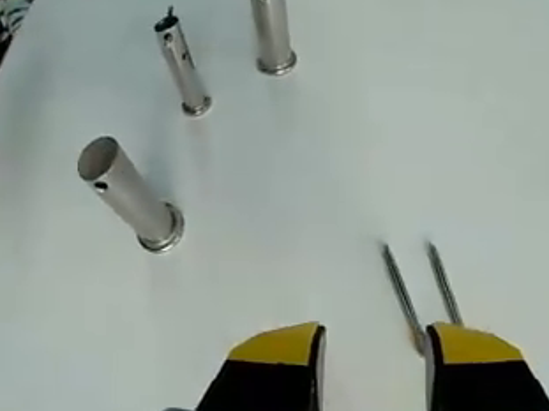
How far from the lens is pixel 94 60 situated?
271 millimetres

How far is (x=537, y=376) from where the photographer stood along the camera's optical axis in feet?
0.408

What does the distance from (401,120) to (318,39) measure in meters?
0.090

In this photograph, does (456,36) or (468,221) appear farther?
(456,36)

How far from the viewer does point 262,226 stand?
0.594ft

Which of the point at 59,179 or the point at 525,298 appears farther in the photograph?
the point at 59,179

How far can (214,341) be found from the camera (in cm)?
15.9

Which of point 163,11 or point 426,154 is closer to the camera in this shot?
point 426,154

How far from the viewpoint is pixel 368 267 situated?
164 millimetres

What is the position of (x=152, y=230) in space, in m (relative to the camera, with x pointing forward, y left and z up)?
(0.172, 0.058, -0.013)

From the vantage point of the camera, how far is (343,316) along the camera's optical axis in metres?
0.156

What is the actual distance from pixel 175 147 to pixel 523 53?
248mm

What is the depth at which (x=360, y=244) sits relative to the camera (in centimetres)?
16.9

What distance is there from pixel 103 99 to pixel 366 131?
7.33 inches

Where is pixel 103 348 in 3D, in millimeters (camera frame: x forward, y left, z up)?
(164, 89, -72)

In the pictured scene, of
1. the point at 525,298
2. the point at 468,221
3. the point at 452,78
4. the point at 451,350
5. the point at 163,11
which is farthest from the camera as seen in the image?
the point at 163,11

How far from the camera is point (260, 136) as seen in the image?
20.6 centimetres

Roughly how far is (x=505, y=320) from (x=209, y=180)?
0.533ft

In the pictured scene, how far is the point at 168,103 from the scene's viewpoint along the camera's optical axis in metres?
0.231

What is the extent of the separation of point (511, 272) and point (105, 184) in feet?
0.588

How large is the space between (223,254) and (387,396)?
0.320 ft

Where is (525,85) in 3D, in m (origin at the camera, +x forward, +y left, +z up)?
(0.197, -0.163, 0.078)

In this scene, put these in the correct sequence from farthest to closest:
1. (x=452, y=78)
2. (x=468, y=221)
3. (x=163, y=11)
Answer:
(x=163, y=11) → (x=452, y=78) → (x=468, y=221)
